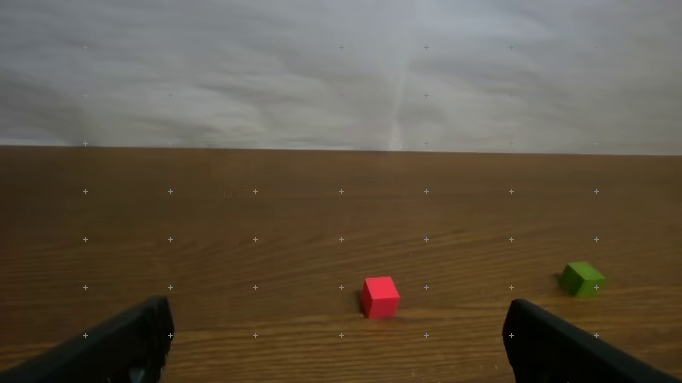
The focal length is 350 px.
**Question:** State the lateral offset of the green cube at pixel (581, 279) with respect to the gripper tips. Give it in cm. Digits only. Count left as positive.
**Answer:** -25.3

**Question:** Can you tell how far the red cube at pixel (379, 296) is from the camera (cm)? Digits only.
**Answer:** 31.0

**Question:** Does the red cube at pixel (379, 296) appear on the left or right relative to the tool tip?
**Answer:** right

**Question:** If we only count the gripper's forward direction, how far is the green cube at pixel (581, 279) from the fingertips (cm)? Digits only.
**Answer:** 21.8

